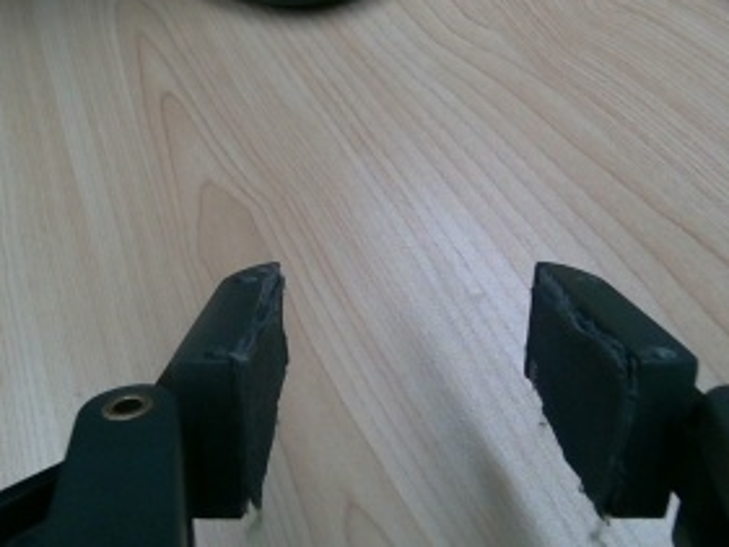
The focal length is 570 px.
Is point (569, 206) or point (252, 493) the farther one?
point (569, 206)

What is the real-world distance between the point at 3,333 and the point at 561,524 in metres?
0.187

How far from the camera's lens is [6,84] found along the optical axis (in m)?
0.267

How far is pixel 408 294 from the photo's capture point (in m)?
0.175

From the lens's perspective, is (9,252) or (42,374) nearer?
(42,374)

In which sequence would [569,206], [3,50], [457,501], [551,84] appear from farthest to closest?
[3,50]
[551,84]
[569,206]
[457,501]

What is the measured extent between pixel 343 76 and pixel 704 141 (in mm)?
134

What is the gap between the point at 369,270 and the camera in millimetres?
182

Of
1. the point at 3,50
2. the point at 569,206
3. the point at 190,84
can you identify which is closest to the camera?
the point at 569,206

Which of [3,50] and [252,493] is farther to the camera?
[3,50]

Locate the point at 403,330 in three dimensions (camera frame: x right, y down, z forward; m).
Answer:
(0.012, 0.017, 0.169)

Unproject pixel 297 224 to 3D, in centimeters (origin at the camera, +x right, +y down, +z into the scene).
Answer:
(-2.3, -1.7, 19.6)

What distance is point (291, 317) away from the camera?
178mm

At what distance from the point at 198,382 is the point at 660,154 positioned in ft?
0.569

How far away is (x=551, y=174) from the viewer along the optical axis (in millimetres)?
189

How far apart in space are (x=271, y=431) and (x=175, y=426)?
24mm

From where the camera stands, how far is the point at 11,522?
0.064 m

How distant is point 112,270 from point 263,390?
14.0 cm

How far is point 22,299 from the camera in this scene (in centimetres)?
20.0

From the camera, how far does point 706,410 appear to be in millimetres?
67

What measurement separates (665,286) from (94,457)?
0.156m

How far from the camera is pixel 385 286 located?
0.585 ft

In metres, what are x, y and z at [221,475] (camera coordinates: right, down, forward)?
(-0.019, 0.027, 0.074)
